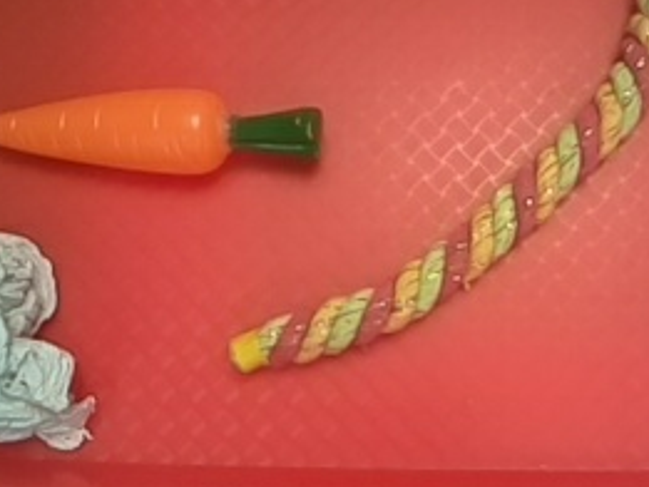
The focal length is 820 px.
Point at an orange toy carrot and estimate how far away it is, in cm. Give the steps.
Position in the image: (177, 132)
Edges: (147, 90), (147, 170)
Apparent size = 170 - 90 = 80 px
Actual size ≈ 2.7 cm
Depth = focal length * actual size / apparent size = 820 * 2.7 / 80 = 27.7 cm
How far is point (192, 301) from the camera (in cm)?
28.7
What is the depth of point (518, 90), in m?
0.294
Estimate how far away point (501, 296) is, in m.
0.286
